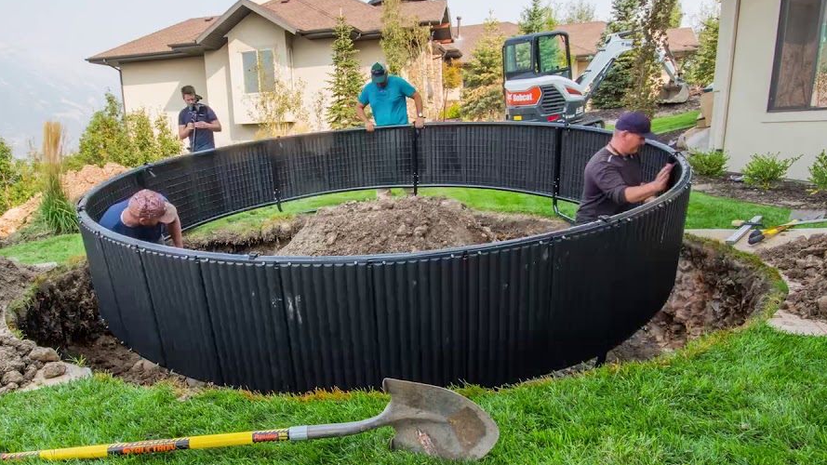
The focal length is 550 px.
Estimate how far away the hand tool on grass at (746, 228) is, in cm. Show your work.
Edges: (725, 241), (763, 217)
Physical span ~ 40.5 cm
Span in the image = sqrt((763 - 725)**2 + (241 - 217)**2) = 45 px
Depth = focal length * physical span / span in the image = 550 * 40.5 / 45 = 495.0 cm
